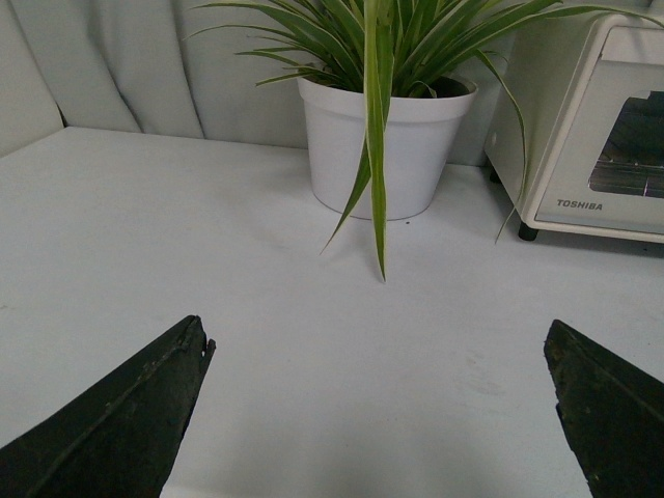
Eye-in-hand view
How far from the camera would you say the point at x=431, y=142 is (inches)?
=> 15.3 inches or so.
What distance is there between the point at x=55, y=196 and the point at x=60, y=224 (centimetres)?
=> I get 7.3 centimetres.
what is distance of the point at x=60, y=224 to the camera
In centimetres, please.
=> About 41.0 centimetres from the camera.
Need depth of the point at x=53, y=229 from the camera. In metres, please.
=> It's 0.402 metres away.
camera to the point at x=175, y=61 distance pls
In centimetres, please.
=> Maybe 54.9 centimetres.
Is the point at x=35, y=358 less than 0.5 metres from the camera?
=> yes
